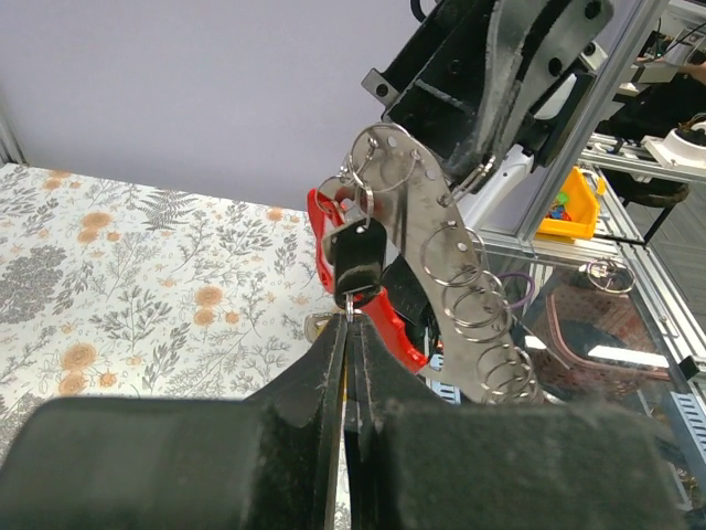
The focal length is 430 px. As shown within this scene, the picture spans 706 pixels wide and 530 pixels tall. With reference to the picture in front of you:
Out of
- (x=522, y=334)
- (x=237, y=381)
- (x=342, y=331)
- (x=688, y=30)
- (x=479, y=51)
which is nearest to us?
(x=342, y=331)

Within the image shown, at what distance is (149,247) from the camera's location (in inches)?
27.55

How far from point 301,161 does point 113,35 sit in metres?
0.362

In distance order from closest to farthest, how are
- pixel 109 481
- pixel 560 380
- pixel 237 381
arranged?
1. pixel 109 481
2. pixel 237 381
3. pixel 560 380

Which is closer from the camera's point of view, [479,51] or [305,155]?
[479,51]

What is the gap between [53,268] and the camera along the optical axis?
64.0cm

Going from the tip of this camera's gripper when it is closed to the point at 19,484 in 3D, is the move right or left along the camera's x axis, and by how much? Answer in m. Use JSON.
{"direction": "left", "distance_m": 0.020}

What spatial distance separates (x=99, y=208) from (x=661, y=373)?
982 millimetres

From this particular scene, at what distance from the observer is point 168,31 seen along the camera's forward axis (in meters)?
0.675

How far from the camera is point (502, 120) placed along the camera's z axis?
155 mm

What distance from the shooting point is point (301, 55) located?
2.260ft

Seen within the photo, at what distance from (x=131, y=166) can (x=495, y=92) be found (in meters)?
0.862

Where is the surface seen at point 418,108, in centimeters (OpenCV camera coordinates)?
(2.9, -7.5, 20.0)

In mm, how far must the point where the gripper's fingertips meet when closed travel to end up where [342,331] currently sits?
28

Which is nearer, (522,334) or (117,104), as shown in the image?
(522,334)

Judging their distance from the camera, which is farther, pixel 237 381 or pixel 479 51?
pixel 237 381

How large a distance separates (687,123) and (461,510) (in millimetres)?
1549

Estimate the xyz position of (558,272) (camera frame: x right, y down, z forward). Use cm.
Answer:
(38.9, 0.3, 81.7)

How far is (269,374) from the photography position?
1.866ft

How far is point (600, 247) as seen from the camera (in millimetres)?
887

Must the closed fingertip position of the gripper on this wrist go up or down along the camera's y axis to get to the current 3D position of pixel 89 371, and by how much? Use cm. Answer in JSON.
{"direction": "down", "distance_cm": 10.8}

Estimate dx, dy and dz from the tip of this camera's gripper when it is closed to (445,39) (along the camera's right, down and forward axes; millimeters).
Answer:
(47, -130, 55)

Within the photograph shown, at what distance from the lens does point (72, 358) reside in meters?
0.542

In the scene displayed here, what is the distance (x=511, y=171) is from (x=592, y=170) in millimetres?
756

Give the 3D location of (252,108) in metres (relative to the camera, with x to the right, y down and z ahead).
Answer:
(-0.183, -0.286, 0.755)

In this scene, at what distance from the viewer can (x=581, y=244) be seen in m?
0.887

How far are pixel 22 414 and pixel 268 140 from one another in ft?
1.820
